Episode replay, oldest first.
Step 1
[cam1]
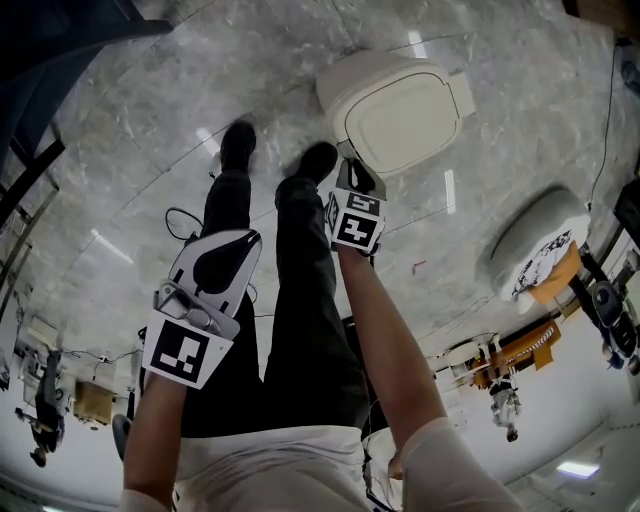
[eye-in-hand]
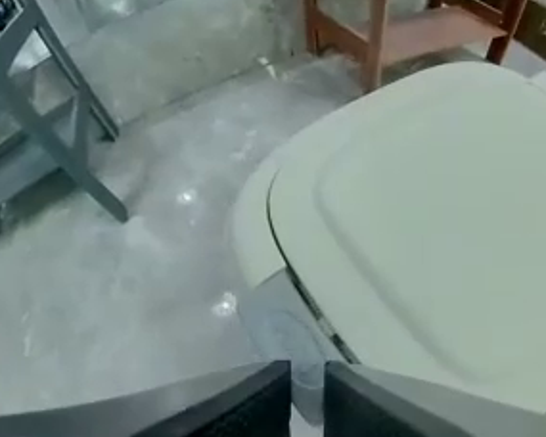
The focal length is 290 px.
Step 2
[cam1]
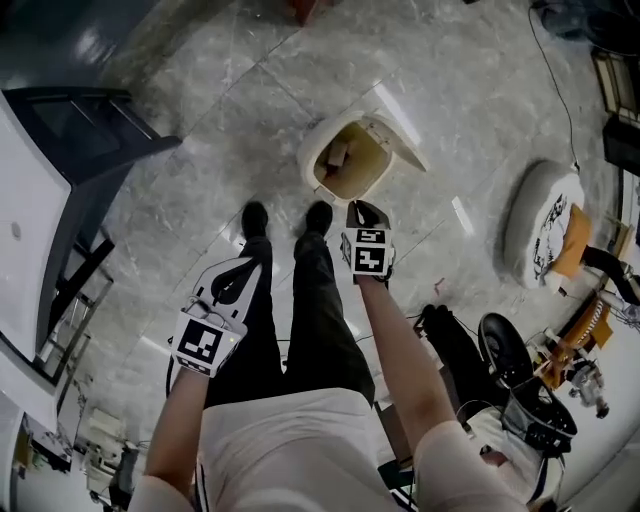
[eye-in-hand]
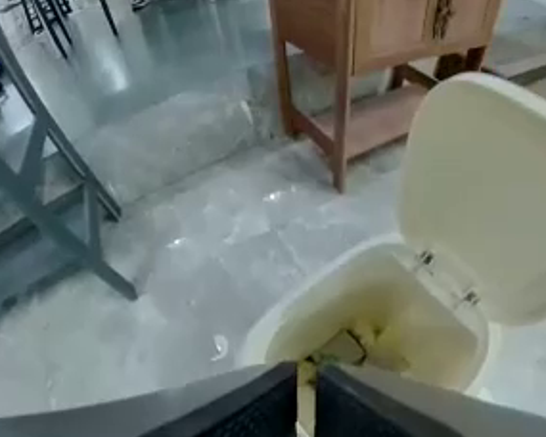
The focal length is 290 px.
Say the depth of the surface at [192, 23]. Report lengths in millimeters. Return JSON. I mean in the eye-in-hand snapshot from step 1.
{"value_mm": 743}

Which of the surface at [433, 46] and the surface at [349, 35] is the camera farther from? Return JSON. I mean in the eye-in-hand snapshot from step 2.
{"value": "surface at [433, 46]"}

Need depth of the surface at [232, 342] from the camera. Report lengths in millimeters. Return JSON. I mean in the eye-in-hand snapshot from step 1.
{"value_mm": 515}

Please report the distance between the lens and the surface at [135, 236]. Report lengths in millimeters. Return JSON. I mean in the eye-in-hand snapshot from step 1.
{"value_mm": 671}

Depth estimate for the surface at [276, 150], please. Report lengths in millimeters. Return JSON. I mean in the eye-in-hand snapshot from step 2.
{"value_mm": 1095}

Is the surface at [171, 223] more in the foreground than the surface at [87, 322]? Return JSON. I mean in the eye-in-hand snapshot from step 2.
{"value": false}

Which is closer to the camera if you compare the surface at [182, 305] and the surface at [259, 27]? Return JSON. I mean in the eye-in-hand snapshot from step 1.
{"value": "surface at [182, 305]"}

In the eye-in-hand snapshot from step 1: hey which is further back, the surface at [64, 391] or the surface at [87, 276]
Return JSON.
{"value": "surface at [87, 276]"}

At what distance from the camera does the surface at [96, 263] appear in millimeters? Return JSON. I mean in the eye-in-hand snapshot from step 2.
{"value_mm": 684}

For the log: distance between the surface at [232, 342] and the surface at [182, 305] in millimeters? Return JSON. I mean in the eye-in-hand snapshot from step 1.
{"value_mm": 129}

